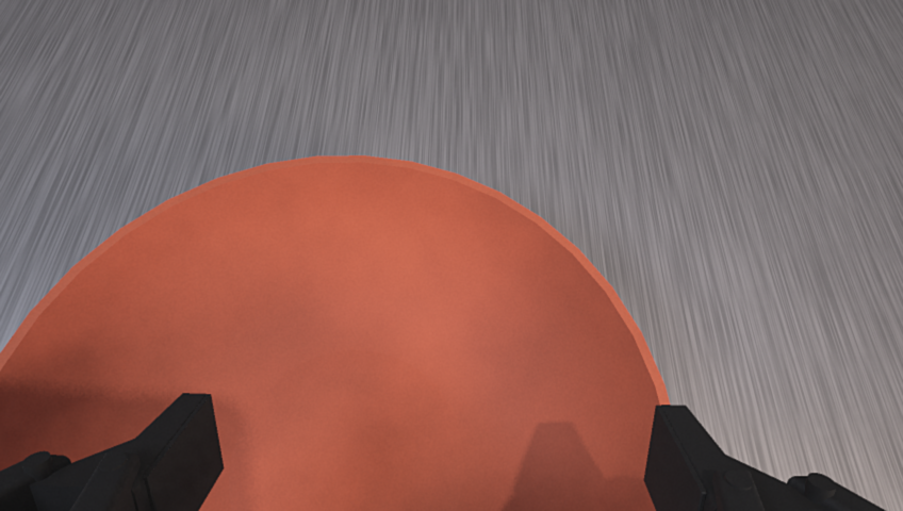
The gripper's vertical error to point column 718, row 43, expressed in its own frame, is 0.09 meters up.
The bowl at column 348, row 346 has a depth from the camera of 0.20 meters.
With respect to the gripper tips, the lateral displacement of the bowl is 0.03 meters to the left.
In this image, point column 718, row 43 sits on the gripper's right.
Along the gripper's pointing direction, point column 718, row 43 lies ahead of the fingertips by 0.22 meters.
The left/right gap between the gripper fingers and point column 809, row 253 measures 0.16 meters to the right.
